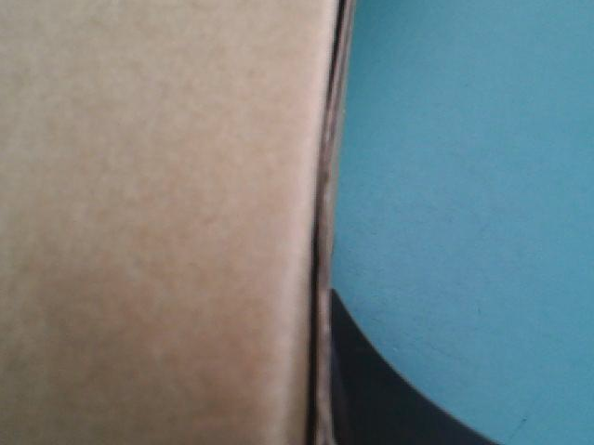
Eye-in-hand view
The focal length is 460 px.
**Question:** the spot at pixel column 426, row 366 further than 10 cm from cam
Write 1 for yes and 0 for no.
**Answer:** 1

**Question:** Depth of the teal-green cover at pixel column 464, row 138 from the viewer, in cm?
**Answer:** Around 26.7 cm.

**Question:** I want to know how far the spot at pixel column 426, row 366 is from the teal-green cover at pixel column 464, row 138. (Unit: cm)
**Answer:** About 12.9 cm apart.

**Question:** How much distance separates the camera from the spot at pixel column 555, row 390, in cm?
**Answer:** About 23.4 cm.

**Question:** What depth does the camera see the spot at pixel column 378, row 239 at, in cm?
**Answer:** Roughly 25.7 cm.

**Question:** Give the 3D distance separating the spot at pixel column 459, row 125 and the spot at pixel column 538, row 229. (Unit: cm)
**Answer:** Just about 7.2 cm.

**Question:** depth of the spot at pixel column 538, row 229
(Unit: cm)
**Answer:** Its depth is about 25.2 cm.

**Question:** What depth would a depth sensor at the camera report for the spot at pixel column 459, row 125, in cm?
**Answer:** Estimated at 26.9 cm.

